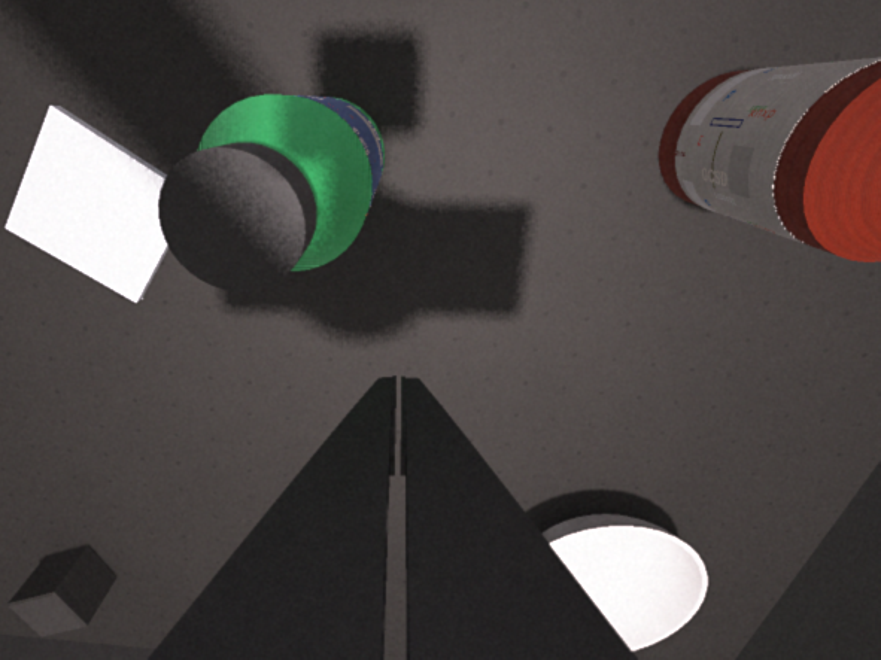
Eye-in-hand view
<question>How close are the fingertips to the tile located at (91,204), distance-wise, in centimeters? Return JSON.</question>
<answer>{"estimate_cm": 19.7}</answer>
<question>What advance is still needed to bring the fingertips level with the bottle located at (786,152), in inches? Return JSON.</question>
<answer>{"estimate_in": 2.2}</answer>
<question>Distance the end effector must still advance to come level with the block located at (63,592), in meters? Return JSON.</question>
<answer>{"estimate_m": 0.102}</answer>
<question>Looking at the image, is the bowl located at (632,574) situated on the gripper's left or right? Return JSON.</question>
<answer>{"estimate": "right"}</answer>
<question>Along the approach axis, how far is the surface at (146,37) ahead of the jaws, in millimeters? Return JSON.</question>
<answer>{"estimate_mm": 135}</answer>
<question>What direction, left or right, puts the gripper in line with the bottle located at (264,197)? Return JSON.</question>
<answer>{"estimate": "left"}</answer>
